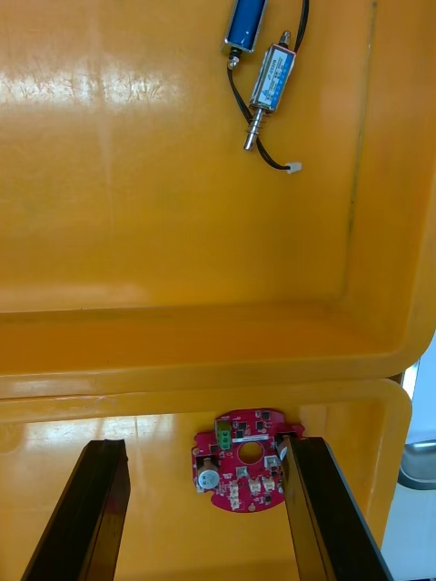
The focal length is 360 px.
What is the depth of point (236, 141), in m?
0.21
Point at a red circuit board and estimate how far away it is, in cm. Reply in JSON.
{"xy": [259, 483], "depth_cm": 27.8}
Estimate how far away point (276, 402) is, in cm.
19.3
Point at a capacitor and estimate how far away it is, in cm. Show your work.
Pixel: (208, 477)
Edges: (199, 484), (216, 467)
Size in pixels = sqrt((216 - 199)^2 + (484 - 467)^2) = 24 px
Real size: about 1.7 cm
Depth = focal length * real size / size in pixels = 360 * 1.7 / 24 = 25.5 cm
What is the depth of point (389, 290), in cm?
19.6
